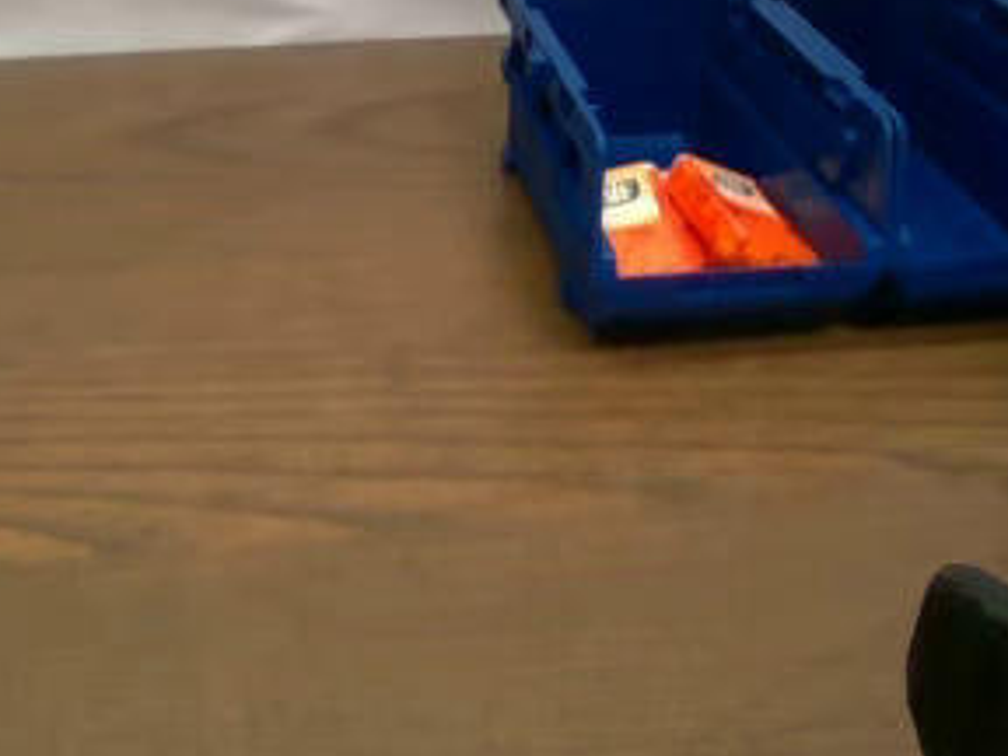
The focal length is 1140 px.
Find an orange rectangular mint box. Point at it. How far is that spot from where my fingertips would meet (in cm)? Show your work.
Where the fingertips would meet: pixel (342, 633), depth ≈ 9.6 cm
Orange rectangular mint box: pixel (750, 239), depth ≈ 38.5 cm
Forward = object depth - fingertip depth = 38.5 - 9.6 = 28.9 cm
Right of the fingertips ≈ 14.0 cm
Down from the fingertips ≈ -2.7 cm
Distance = sqrt(forward^2 + right^2 + down^2) = sqrt(28.9^2 + 14.0^2 + (-2.7)^2) = 32.2 cm
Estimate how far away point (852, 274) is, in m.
0.364
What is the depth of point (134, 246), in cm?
45.2
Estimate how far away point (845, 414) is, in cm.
36.2
